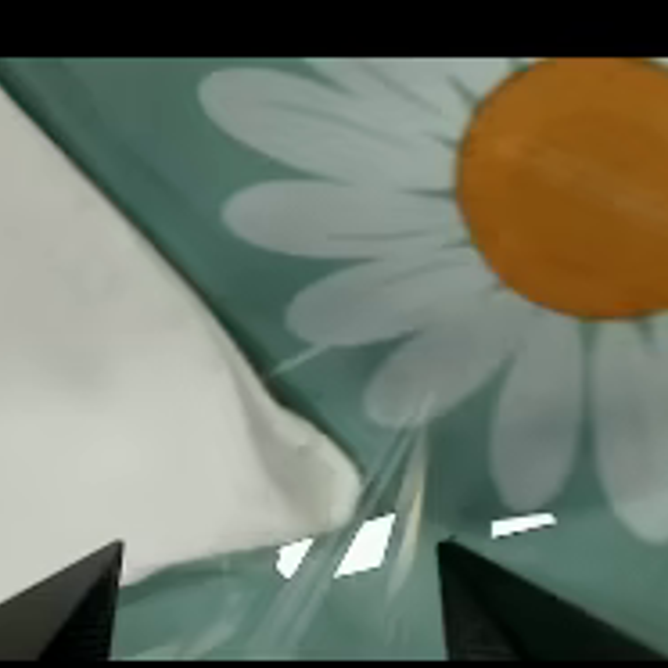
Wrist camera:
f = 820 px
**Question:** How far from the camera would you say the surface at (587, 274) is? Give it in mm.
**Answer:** Around 133 mm.

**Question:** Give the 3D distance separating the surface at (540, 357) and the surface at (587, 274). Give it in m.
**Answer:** Around 0.02 m.

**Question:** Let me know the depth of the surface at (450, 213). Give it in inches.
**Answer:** Around 5 in.

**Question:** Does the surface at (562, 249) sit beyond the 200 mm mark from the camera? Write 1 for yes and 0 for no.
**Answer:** 0

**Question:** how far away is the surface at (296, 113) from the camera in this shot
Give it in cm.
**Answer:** Around 14 cm.

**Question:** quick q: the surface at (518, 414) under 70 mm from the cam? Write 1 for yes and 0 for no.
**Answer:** 0

